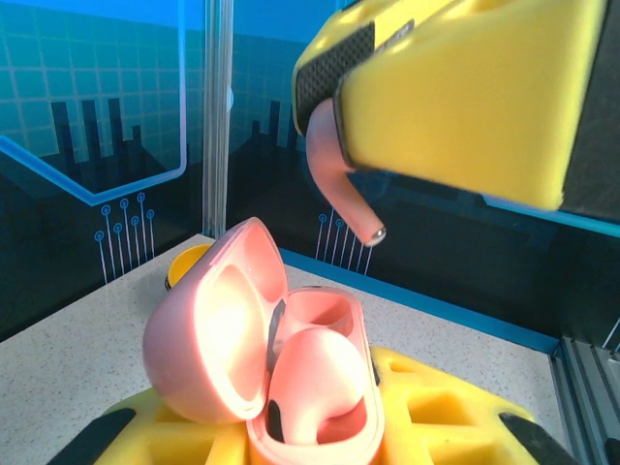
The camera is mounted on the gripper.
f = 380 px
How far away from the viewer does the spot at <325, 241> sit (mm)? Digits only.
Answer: 786
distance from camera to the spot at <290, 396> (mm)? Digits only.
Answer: 55
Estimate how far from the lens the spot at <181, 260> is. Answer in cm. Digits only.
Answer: 57.9
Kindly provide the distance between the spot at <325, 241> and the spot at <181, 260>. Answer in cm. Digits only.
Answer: 30.9
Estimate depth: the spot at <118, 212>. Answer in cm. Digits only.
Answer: 62.7
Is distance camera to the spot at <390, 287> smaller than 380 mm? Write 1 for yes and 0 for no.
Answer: 0
